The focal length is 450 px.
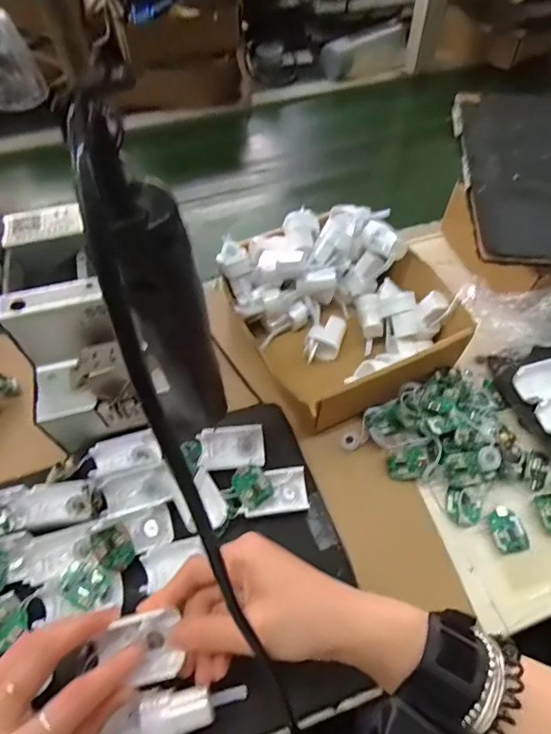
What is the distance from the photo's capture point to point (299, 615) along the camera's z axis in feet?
0.818

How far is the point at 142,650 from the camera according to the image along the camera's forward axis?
0.856ft

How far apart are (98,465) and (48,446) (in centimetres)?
12.2

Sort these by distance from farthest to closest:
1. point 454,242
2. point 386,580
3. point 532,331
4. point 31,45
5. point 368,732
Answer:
point 31,45, point 454,242, point 532,331, point 386,580, point 368,732

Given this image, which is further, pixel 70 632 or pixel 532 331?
pixel 532 331

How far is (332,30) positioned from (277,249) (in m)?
0.834

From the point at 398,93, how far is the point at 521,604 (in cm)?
90.0

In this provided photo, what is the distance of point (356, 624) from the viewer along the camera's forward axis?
0.827 ft

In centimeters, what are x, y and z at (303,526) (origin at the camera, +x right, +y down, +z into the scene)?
(2.3, 13.5, 38.2)

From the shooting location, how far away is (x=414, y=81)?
879 mm

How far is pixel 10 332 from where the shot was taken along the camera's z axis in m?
0.345

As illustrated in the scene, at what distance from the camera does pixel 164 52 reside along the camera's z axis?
2.504 ft

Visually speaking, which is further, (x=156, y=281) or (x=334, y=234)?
(x=334, y=234)

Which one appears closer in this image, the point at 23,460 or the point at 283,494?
the point at 283,494

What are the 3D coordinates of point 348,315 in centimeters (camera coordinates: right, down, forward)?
(8.4, -5.8, 51.7)

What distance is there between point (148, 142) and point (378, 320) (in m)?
0.499

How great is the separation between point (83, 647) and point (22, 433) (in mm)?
251

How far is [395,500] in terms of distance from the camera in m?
0.397

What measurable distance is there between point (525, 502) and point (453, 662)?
19.6cm

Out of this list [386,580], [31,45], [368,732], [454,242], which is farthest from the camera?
[31,45]

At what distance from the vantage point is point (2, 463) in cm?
45.3

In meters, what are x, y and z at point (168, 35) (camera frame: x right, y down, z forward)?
(-0.176, -0.546, 0.744)

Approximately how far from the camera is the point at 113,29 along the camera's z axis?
771mm
